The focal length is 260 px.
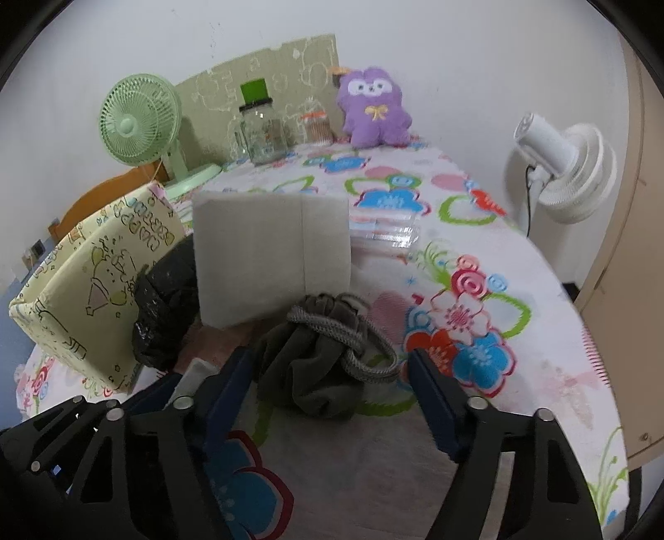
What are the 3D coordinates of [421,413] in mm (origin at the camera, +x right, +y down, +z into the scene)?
(44, 62, 106)

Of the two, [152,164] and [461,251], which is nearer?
[461,251]

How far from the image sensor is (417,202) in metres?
0.253

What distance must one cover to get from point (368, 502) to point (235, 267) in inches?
4.85

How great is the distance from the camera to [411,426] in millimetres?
103

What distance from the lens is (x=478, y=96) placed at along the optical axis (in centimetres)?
43.3

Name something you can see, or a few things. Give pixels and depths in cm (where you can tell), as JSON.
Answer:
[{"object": "foam block", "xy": [272, 256], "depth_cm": 12.3}, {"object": "grey pouch", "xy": [320, 366], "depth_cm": 10.6}, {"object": "white fan", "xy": [565, 166]}, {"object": "clear plastic bottle", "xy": [386, 233]}]

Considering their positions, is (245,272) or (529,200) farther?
(529,200)

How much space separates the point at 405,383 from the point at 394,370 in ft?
0.052

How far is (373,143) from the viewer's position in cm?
43.3

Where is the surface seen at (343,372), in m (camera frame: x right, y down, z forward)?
(0.006, 0.040, 0.111)

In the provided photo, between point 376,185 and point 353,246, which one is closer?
point 353,246

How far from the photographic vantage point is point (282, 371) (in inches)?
4.33

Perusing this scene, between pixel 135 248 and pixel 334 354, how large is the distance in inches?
6.58

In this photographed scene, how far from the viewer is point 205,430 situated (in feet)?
0.199

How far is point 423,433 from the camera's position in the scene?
3.89 inches

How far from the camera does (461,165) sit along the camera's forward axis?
575mm

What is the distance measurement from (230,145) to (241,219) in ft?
2.053
